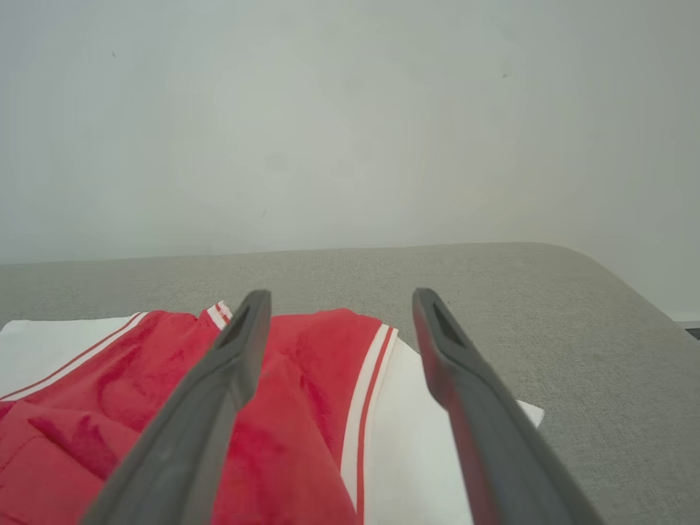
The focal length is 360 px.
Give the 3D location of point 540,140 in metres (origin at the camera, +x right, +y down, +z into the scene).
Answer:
(0.292, -0.187, 0.543)

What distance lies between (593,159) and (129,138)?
2.357 ft

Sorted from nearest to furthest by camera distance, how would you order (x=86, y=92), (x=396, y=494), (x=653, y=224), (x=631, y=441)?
(x=396, y=494) < (x=631, y=441) < (x=86, y=92) < (x=653, y=224)

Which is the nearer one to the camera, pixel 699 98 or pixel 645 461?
pixel 645 461

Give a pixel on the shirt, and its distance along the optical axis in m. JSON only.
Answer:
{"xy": [128, 408], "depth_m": 0.220}

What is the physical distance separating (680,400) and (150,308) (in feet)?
1.454

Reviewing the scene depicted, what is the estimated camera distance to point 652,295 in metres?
0.681

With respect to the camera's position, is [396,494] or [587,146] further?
[587,146]

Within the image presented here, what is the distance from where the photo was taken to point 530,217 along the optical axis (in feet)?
1.978

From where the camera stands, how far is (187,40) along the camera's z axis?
18.75 inches

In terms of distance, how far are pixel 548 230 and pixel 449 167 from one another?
0.216m

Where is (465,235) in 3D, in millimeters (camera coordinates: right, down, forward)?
(199, -45, 618)

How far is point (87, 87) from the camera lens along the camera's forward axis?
19.69 inches

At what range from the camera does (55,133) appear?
0.529m

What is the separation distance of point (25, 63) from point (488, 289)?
68.4 centimetres

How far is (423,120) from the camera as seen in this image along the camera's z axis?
20.82 inches

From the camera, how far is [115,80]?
49.7 cm

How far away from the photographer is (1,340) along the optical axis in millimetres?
284
